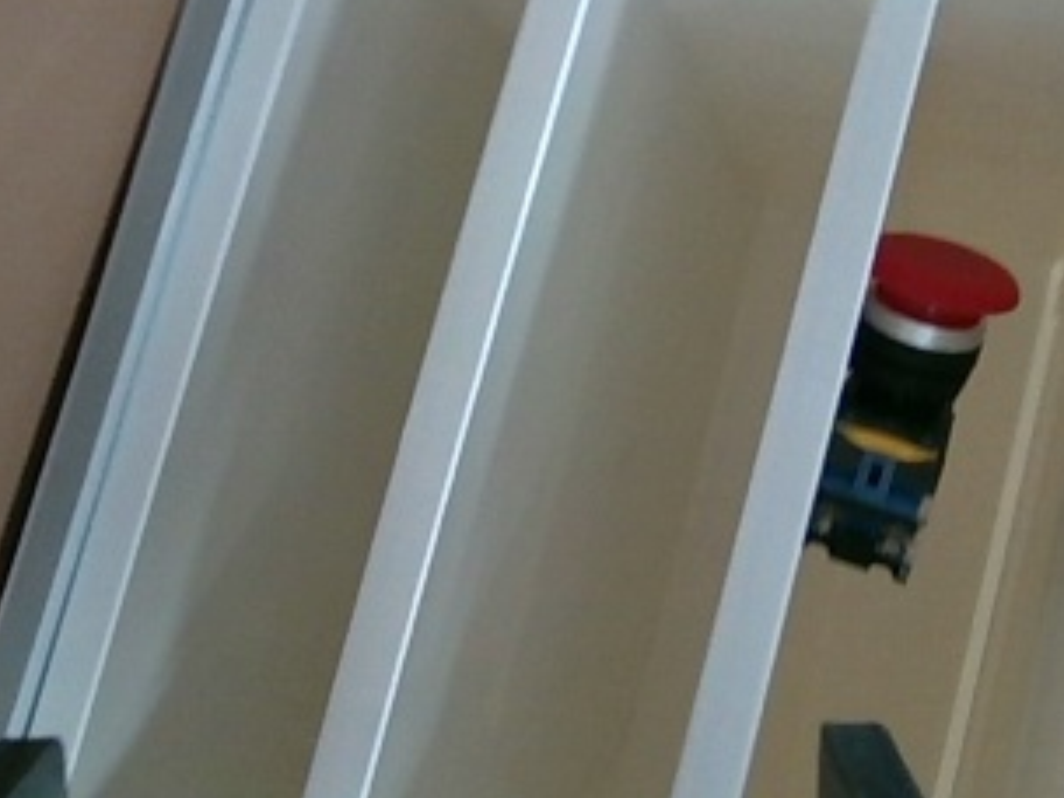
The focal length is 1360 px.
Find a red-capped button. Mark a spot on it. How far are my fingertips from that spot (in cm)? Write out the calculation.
Where the fingertips would meet: at (450, 769), depth ≈ 16.4 cm
Red-capped button: at (918, 404), depth ≈ 31.6 cm
Ahead = object depth − fingertip depth = 31.6 − 16.4 = 15.2 cm
Right of the fingertips ≈ 10.0 cm
Down from the fingertips ≈ -2.8 cm
Distance = √(ahead² + right² + down²) = √(15.2² + 10.0² + (-2.8)²) = 18.4 cm
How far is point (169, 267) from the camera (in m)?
0.29
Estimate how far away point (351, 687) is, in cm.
25.9
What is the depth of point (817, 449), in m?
0.25
